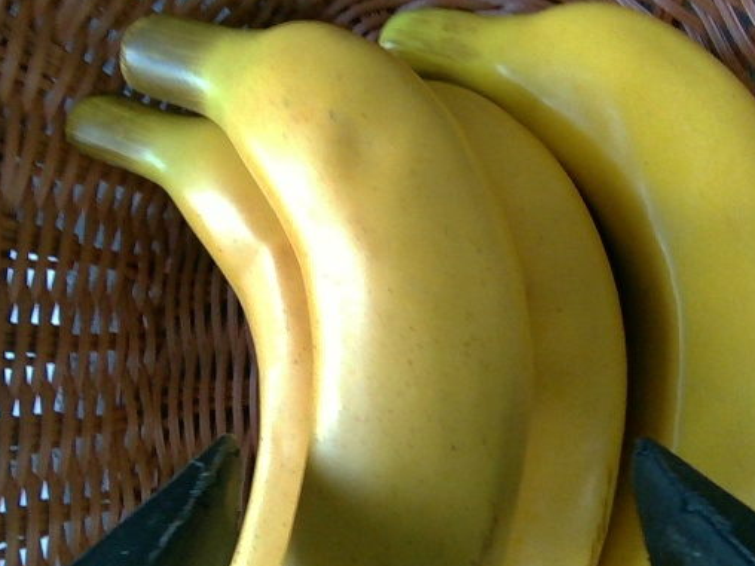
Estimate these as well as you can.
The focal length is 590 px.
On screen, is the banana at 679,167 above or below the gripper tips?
The banana at 679,167 appears above the gripper tips in the photo.

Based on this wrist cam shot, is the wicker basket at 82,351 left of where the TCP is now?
yes

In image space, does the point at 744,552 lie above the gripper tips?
No.

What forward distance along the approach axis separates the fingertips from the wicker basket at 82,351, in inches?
2.2 in forward.

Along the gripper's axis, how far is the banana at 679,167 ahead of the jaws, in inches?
1.5 in more.

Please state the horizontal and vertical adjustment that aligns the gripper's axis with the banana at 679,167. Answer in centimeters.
The in-plane displacement from the gripper axis to the banana at 679,167 amounts to 4.9 cm right and 3.9 cm up.

